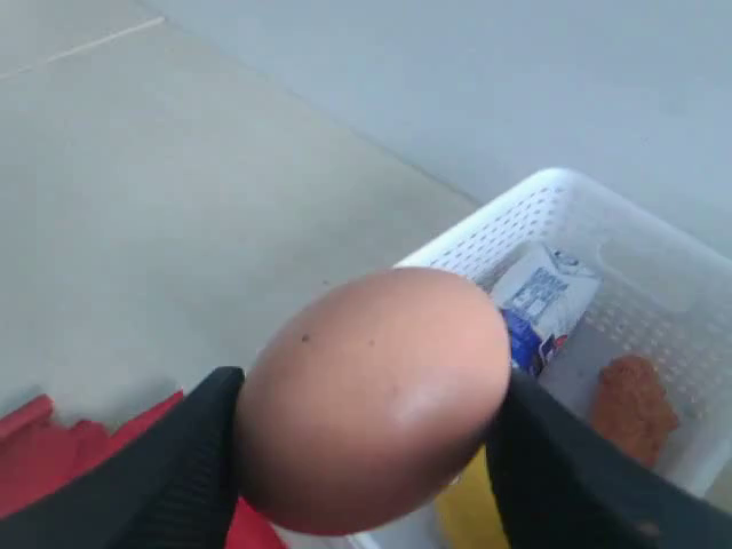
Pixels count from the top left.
<question>Looking at the picture, what's the actual width of the brown egg at column 367, row 405? A rough figure will do.</question>
<answer>4 cm.</answer>
<question>Order the basket at column 661, row 305 and the brown egg at column 367, row 405 by distance to the camera: which is closest?</question>
<answer>The brown egg.</answer>
<question>How long would the brown egg at column 367, row 405 be if I held it up to a ruler? A rough figure will do.</question>
<answer>6 cm.</answer>
